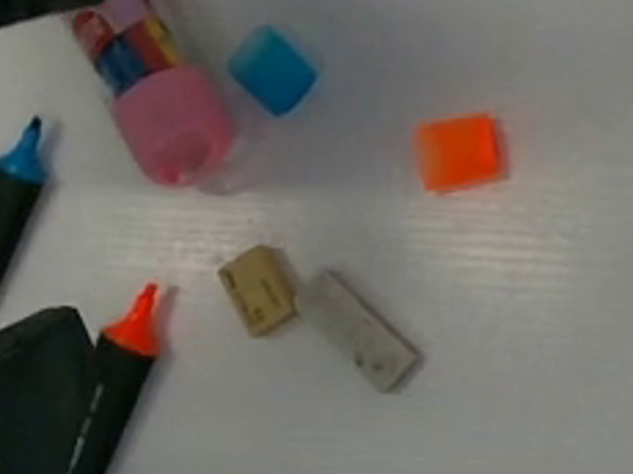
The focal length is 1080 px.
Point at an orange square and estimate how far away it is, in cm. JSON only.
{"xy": [460, 150], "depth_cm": 42.5}
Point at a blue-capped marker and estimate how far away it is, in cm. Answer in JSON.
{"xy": [6, 199], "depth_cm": 47.9}
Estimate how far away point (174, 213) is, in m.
0.469
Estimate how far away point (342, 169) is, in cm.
44.8
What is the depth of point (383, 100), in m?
0.446
